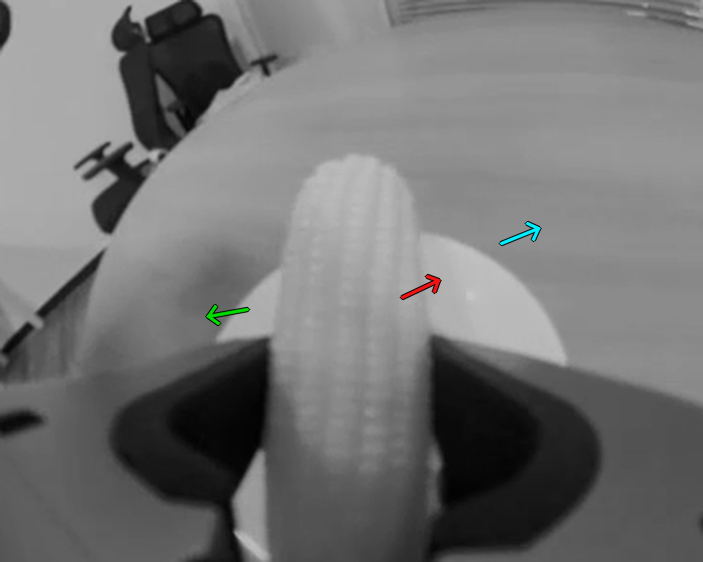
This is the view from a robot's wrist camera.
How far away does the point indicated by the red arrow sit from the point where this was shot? It's roughly 13.1 cm from the lens.
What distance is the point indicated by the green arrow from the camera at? Estimated at 17.2 cm.
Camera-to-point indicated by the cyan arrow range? Estimated at 14.2 cm.
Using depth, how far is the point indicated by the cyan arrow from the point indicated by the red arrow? The distance is about 6.9 cm.
